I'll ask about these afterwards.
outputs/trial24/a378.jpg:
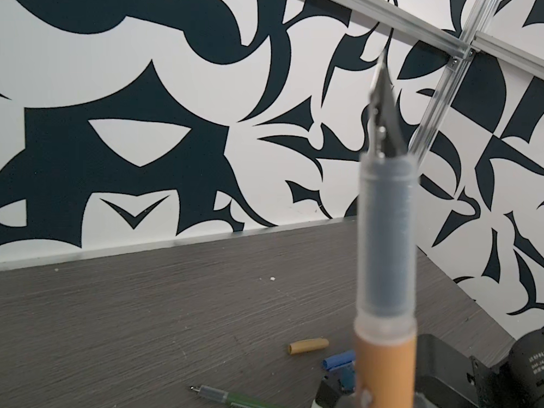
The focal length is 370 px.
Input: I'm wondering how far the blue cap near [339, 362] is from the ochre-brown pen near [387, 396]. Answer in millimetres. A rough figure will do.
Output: About 472 mm
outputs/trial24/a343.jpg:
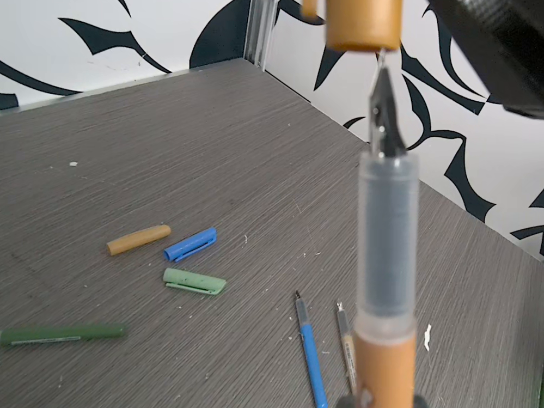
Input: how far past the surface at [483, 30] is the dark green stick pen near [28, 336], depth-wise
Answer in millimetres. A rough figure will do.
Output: About 284 mm
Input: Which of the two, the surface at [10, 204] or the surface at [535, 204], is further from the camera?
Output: The surface at [535, 204]
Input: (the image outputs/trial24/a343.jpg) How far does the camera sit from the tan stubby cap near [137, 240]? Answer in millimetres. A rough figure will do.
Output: About 435 mm
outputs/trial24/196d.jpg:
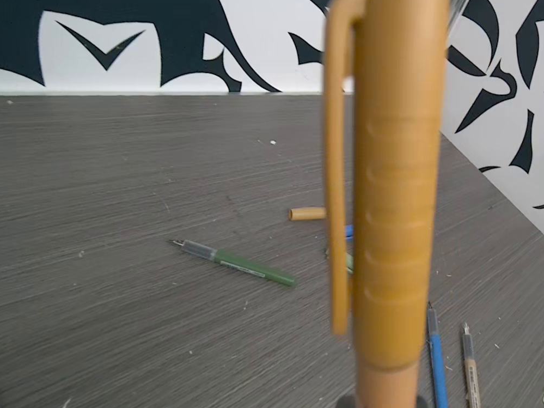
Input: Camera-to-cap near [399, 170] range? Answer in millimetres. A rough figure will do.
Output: About 48 mm
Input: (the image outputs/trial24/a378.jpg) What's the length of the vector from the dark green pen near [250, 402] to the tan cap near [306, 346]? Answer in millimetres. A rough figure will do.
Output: About 106 mm
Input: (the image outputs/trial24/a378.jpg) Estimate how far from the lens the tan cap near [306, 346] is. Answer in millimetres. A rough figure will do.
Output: About 507 mm
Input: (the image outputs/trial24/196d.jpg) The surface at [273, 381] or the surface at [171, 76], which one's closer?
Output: The surface at [273, 381]
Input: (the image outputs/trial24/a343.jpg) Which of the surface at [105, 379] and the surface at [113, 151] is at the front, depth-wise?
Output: The surface at [105, 379]
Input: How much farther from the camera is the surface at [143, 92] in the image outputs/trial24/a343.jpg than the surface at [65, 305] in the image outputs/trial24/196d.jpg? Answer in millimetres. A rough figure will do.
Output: 310 mm
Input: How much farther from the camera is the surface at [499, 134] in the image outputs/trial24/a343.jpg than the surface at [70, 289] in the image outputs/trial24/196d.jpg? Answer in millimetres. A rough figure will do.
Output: 215 mm
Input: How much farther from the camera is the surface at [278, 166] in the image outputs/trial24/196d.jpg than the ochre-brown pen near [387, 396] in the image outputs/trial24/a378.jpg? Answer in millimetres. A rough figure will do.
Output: 442 mm
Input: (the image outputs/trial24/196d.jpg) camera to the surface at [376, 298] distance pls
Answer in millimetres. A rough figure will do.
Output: About 56 mm
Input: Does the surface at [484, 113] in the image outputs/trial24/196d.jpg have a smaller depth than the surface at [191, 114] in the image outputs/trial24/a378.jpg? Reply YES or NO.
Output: NO
